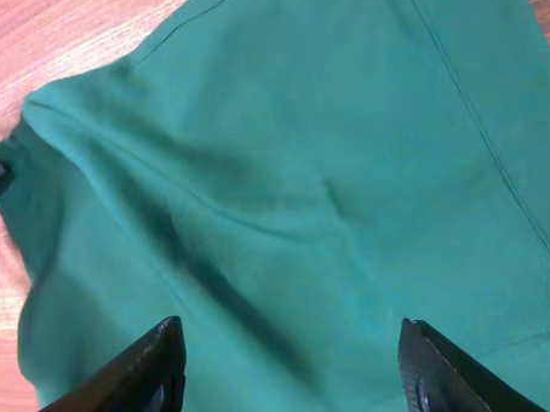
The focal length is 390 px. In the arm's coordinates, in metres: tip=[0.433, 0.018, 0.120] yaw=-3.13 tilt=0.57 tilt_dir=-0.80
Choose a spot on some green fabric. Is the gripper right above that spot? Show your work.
Green fabric: pixel (333, 169)
Going straight down, the gripper lands at: (399, 252)
Gap right in the image ≈ -0.038 m
Gap up in the image ≈ 0.045 m
Image right, in the arm's axes = (cos(yaw), sin(yaw)) = (cos(-3.13), sin(-3.13)) = (-1.000, -0.012)
Image up, in the arm's axes = (-sin(yaw), cos(yaw)) = (0.012, -1.000)
Move = gap right * image right + gap up * image up = -0.038 * (-1.000, -0.012) + 0.045 * (0.012, -1.000) = (0.039, -0.045) m
Goal = tip + move = (0.433, 0.018) + (0.039, -0.045) = (0.472, -0.027) m
Distance to move = sqrt(0.039^2 + (-0.045)^2) = 0.060 m
Lined up (within 0.02 m)? 0.060 >= 0.02, so no
